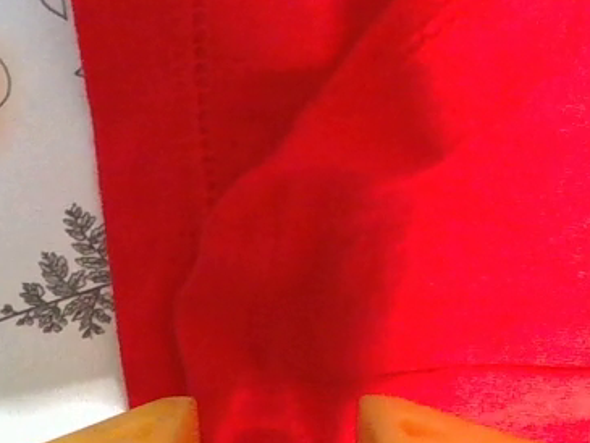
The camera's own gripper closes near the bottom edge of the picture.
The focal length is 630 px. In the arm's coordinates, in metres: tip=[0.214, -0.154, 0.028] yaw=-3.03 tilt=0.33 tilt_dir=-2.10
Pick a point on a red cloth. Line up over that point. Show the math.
Red cloth: pixel (555, 144)
Spot straight below the gripper: (260, 376)
Gap right in the picture ≈ 0.052 m
Gap up in the picture ≈ 0.038 m
Picture right, in the arm's axes = (cos(yaw), sin(yaw)) = (cos(-3.03), sin(-3.03)) = (-0.994, -0.111)
Picture up, in the arm's axes = (-sin(yaw), cos(yaw)) = (0.111, -0.994)
Move = gap right × picture right + gap up × picture up = 0.052 × (-0.994, -0.111) + 0.038 × (0.111, -0.994) = (-0.047, -0.044) m
Goal = tip + move = (0.214, -0.154) + (-0.047, -0.044) = (0.167, -0.198) m
Distance to move = √((-0.047)² + (-0.044)²) = 0.064 m
Lined up before moving (within 0.02 m)? 0.064 ≥ 0.02, so no
